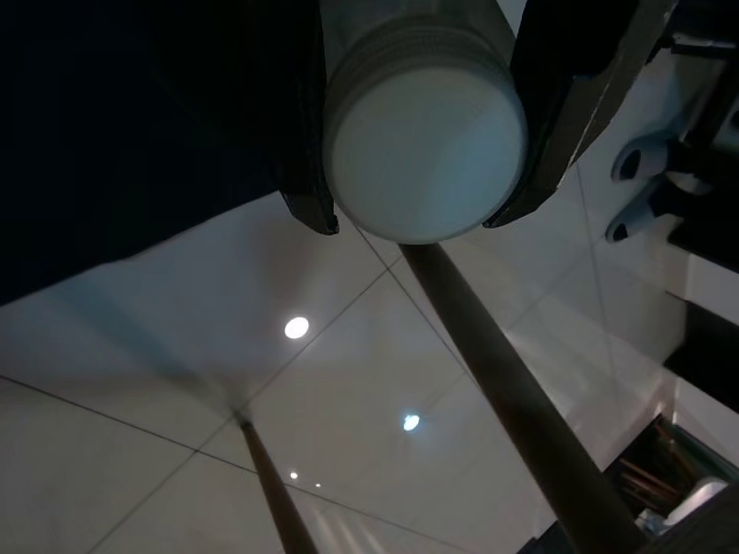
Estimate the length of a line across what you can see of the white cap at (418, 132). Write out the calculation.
Physical span ≈ 3.2 cm
Edge pixels: (327, 132), (525, 132)
Span in the image = 525 - 327 = 198 px
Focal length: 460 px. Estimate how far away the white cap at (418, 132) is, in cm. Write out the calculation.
Distance = focal length · physical span / span in the image = 460 · 3.2 / 198 = 7.4 cm
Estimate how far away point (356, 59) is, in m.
0.070
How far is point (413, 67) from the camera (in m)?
0.066
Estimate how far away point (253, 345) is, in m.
0.942
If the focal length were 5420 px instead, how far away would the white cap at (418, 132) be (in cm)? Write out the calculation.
Distance = focal length · physical span / span in the image = 5420 · 3.2 / 198 = 87.6 cm
